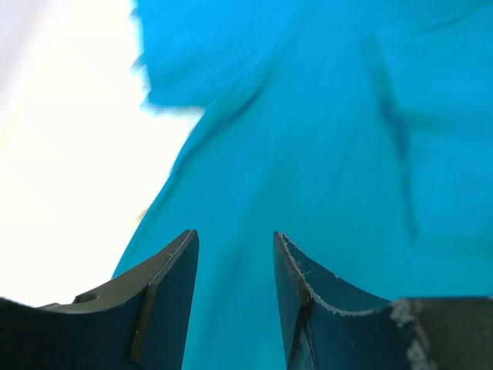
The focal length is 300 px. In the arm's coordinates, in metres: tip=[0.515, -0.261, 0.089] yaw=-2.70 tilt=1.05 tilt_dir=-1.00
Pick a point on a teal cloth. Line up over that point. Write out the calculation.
Teal cloth: at (343, 135)
Where the gripper would land: (260, 240)
Error right in the image ≈ 0.063 m
Error up in the image ≈ 0.077 m
Image right, in the arm's axes = (cos(yaw), sin(yaw)) = (cos(-2.70), sin(-2.70)) = (-0.904, -0.427)
Image up, in the arm's axes = (-sin(yaw), cos(yaw)) = (0.427, -0.904)
Move = error right · image right + error up · image up = 0.063 · (-0.904, -0.427) + 0.077 · (0.427, -0.904) = (-0.024, -0.097) m
Target = tip + move = (0.515, -0.261) + (-0.024, -0.097) = (0.491, -0.358) m
Length of the move = √((-0.024)² + (-0.097)²) = 0.100 m
Lined up already (within 0.02 m)? 0.100 ≥ 0.02, so no
